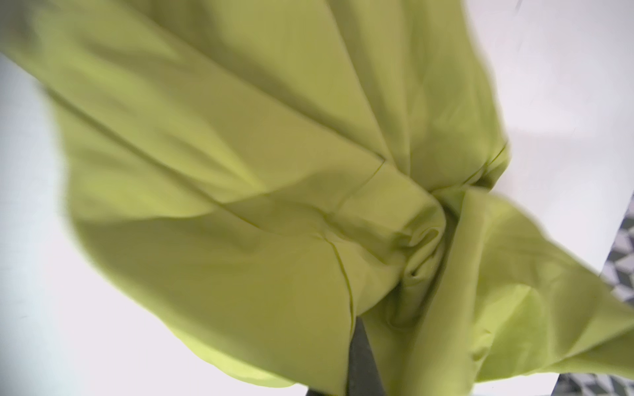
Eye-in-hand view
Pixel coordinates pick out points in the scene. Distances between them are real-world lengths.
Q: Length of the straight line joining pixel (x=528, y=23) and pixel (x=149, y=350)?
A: Close to 50.2 cm.
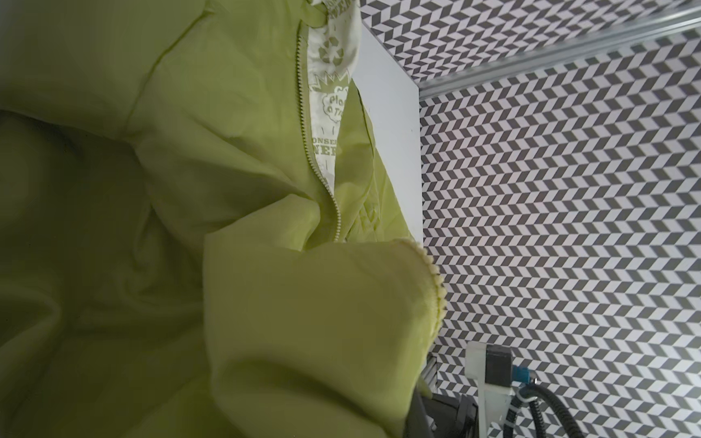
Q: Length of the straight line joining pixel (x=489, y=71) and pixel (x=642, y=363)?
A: Close to 74.2 cm.
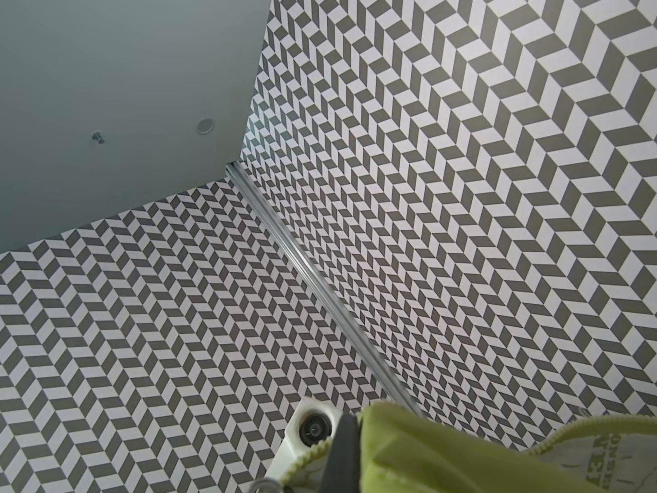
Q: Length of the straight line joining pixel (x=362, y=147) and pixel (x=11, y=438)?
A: Close to 75.1 cm.
